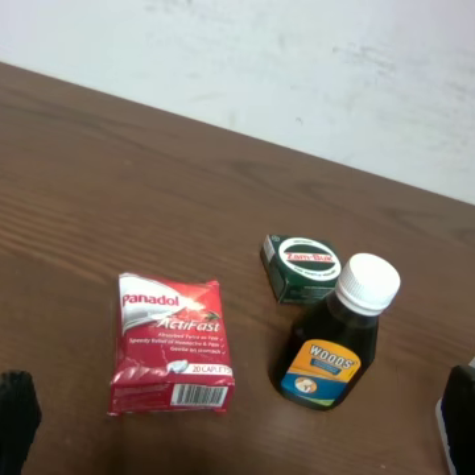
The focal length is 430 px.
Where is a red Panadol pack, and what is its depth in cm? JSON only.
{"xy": [172, 376], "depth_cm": 23.8}
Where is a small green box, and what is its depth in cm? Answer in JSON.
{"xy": [301, 261], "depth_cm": 36.1}
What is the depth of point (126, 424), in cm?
24.4
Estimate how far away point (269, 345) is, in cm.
31.8
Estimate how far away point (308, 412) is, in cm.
28.0
